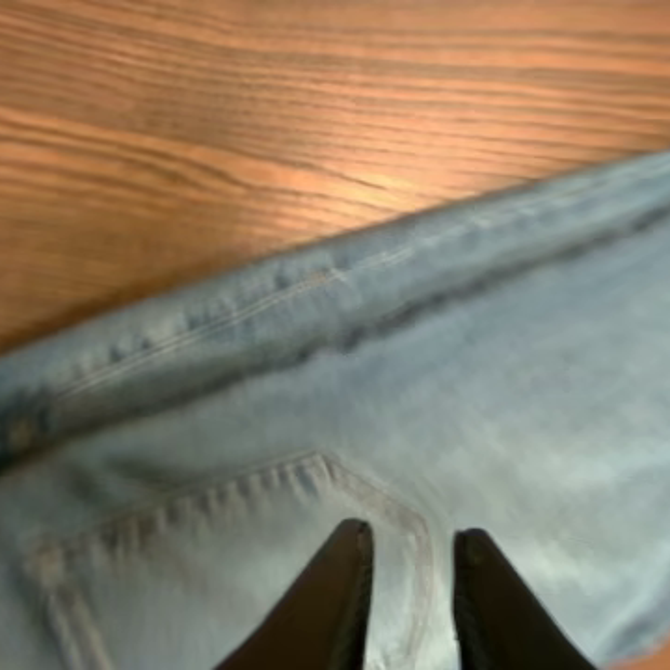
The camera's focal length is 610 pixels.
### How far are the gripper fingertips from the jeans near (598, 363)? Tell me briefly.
My estimate: 0.234 m.

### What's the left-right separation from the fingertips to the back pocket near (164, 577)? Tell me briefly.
Close to 0.112 m left.

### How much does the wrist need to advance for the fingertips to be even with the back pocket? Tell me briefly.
Around 0.122 m to go.

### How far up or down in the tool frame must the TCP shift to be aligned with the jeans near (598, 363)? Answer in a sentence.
Move 0.076 m down.

